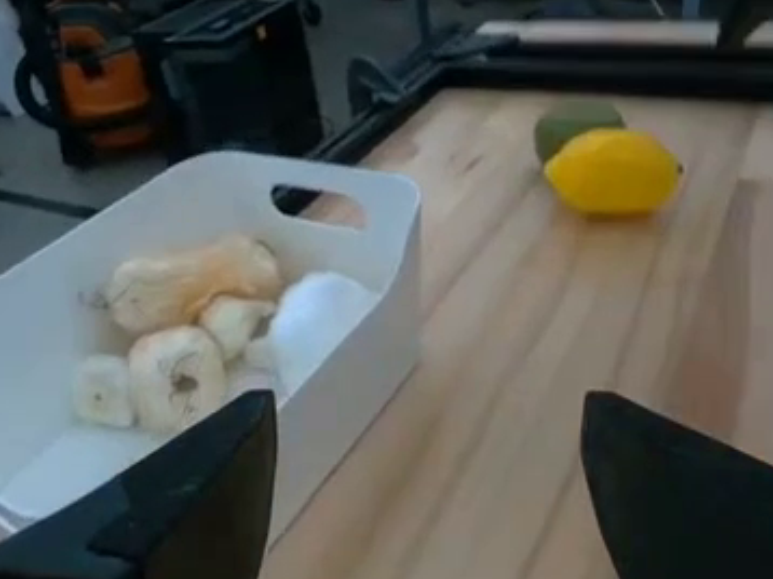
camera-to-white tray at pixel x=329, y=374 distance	25 cm
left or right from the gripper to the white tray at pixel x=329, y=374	Left
